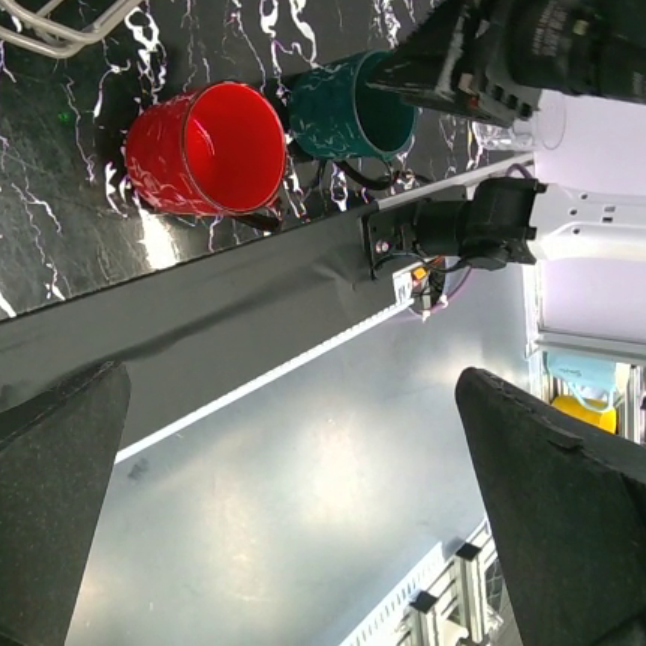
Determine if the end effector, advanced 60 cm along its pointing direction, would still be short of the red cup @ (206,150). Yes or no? No
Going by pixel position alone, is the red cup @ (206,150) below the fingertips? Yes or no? No
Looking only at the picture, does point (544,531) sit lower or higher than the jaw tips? Lower
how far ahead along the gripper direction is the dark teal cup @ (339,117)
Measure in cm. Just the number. 34.6
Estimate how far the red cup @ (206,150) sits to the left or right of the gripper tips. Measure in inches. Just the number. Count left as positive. 3.0
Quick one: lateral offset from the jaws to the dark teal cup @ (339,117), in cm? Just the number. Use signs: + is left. -3.2
